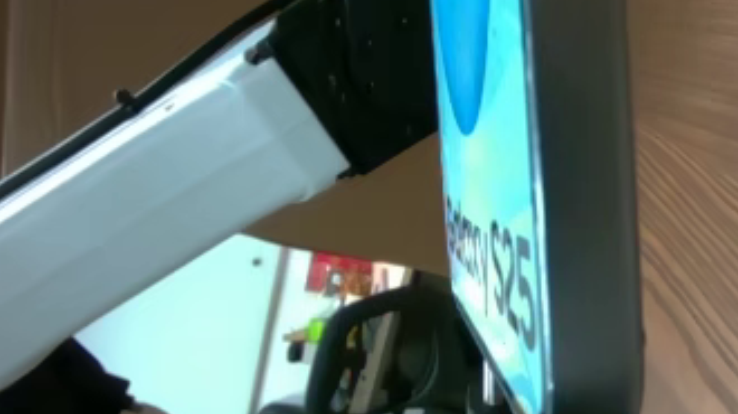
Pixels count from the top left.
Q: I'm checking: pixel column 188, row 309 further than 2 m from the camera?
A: Yes
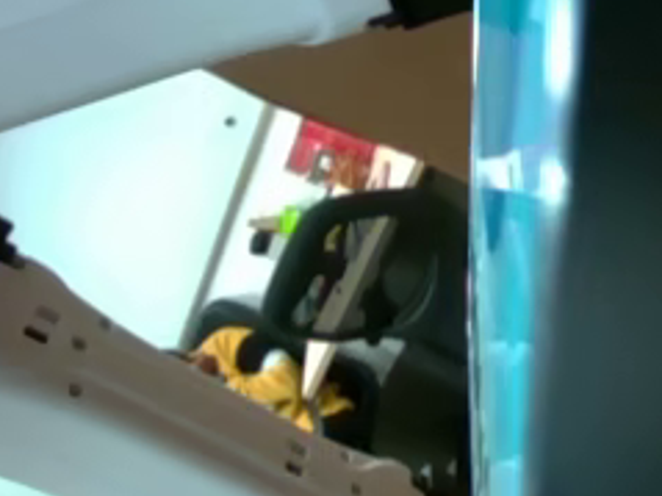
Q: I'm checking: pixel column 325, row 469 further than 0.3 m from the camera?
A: Yes
